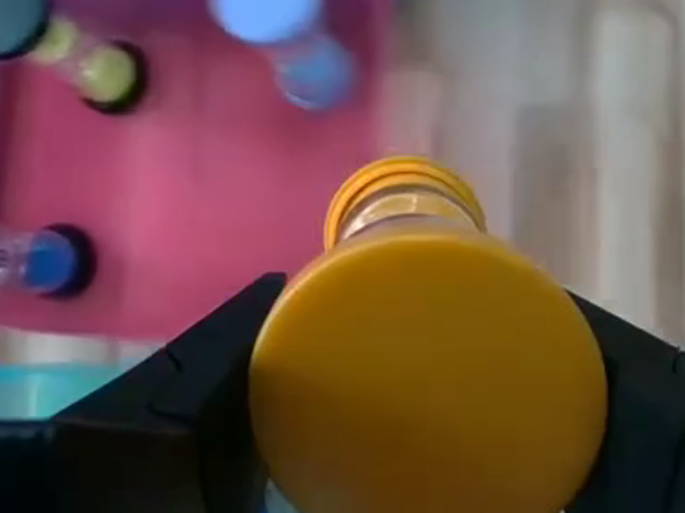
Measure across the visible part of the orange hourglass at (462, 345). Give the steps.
True size ≈ 4.0 cm
Endpoints: (254, 345), (598, 345)
Size in the image = 598 - 254 = 344 px
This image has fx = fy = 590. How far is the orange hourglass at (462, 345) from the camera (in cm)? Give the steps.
Distance = focal length * true size / size in the image = 590 * 4.0 / 344 = 6.9 cm
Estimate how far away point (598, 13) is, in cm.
32.2
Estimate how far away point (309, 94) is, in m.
0.330
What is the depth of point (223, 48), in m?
0.360
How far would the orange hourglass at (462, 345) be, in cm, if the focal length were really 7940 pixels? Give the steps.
Distance = focal length * true size / size in the image = 7940 * 4.0 / 344 = 92.3 cm
